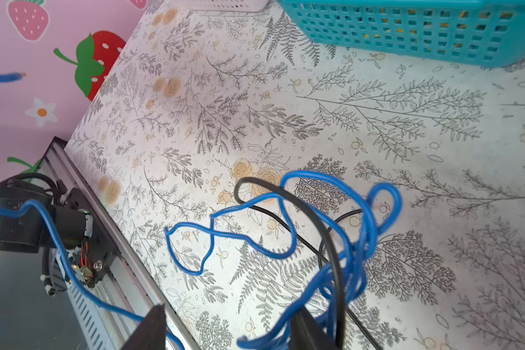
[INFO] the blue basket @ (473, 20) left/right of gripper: right
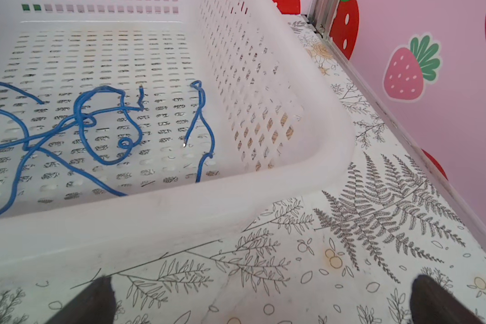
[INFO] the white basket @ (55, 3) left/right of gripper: left
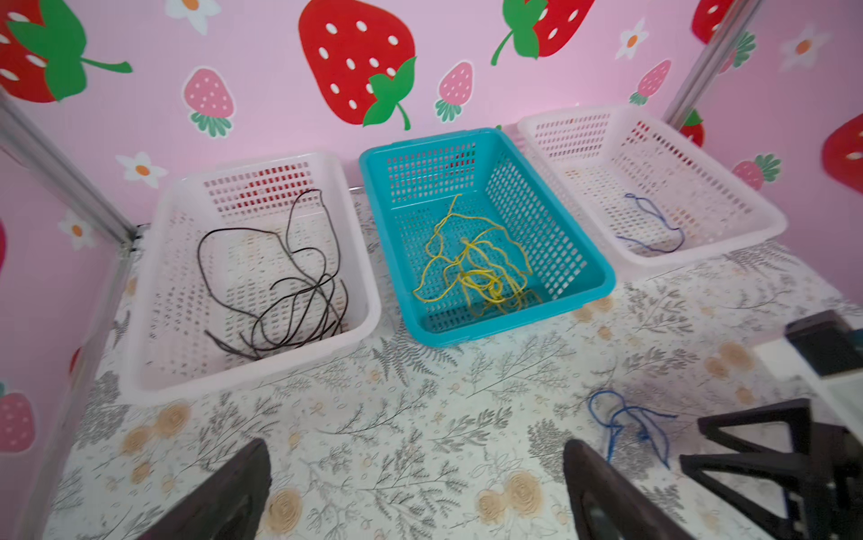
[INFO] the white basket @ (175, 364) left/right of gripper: left
